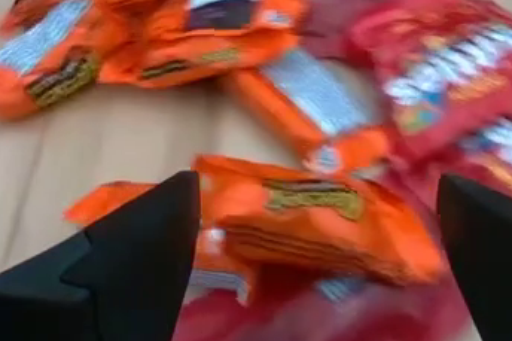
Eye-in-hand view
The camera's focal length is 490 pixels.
Would turning the camera left swing it away from or toward the red packet at column 468, row 72?
(1) away from
(2) toward
-> (1)
If you packed items into a bag while scanning the picture left to right, would the orange candy wrapper at column 331, row 225 go in after the red packet at column 468, row 72?
(1) yes
(2) no
-> (2)
